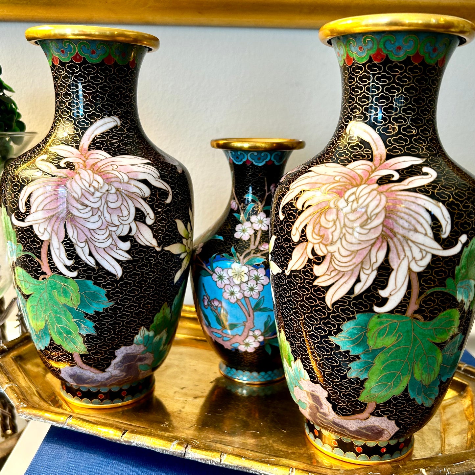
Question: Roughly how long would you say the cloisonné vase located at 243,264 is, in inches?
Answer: 7.0 in

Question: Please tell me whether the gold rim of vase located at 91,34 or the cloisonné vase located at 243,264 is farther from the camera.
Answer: the cloisonné vase

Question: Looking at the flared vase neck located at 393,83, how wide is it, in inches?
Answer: 2.8 in

